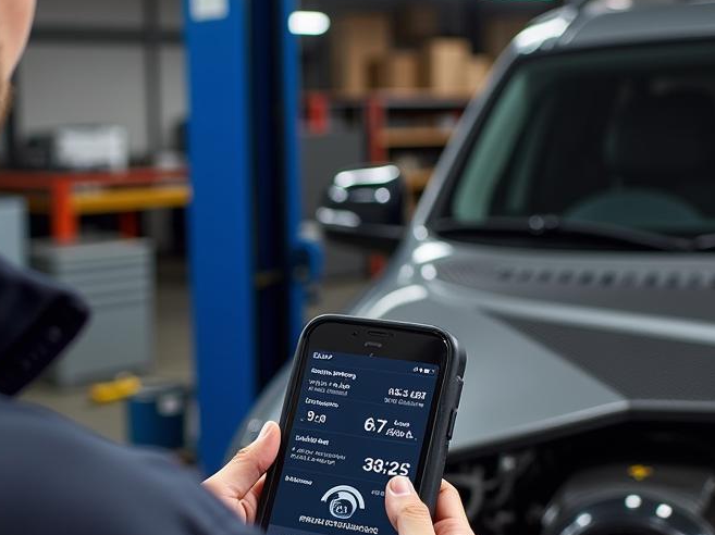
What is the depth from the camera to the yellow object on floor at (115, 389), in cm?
636.3
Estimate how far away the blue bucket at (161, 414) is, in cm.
471.9
